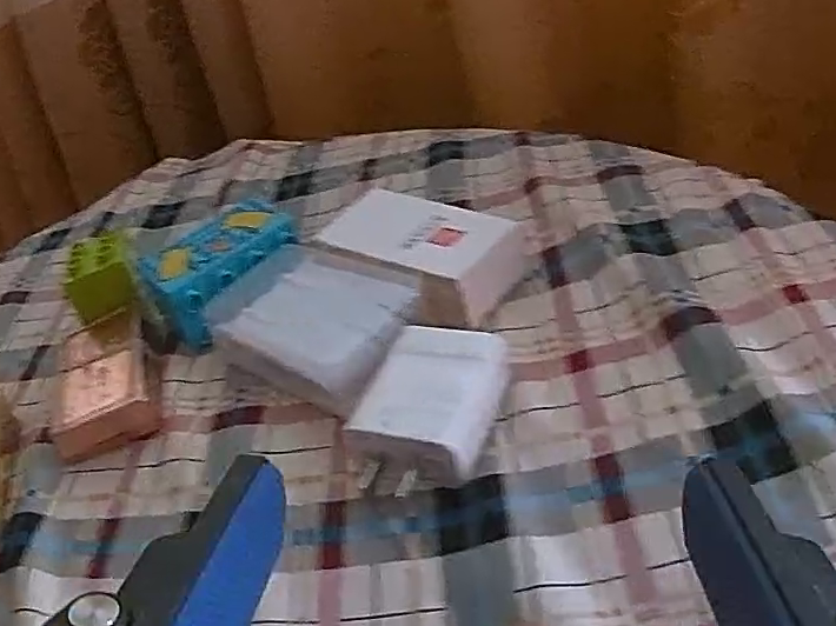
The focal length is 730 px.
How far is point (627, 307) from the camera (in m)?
0.252
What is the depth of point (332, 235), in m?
0.287
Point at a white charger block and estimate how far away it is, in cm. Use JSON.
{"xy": [429, 405], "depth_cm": 20.8}
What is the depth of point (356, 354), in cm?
23.6
